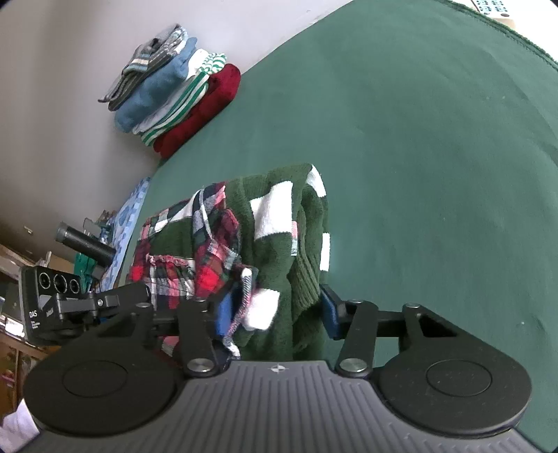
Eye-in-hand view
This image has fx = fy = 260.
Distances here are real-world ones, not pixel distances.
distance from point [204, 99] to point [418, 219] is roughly 49.6 centimetres
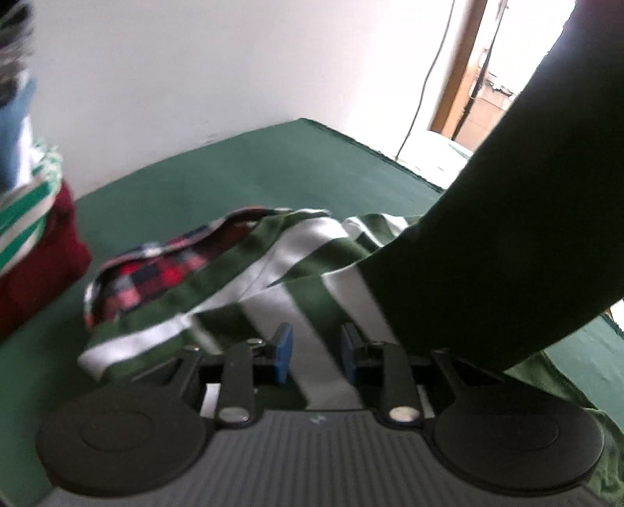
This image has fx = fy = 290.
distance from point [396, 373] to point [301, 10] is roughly 51.5 centimetres
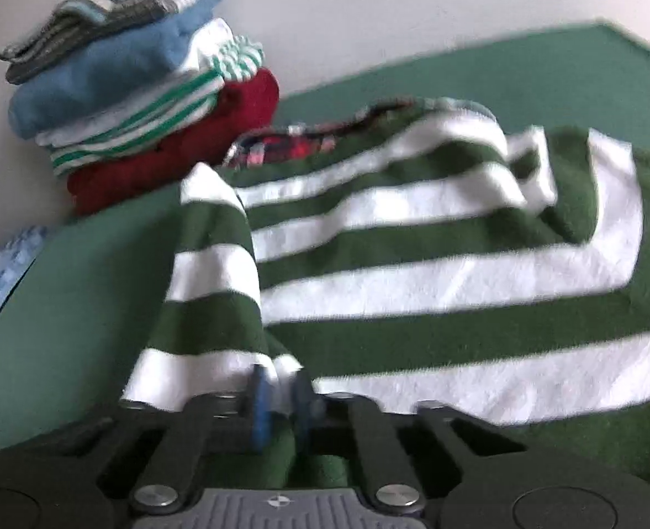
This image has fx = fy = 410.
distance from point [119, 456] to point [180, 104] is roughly 36.5 centimetres
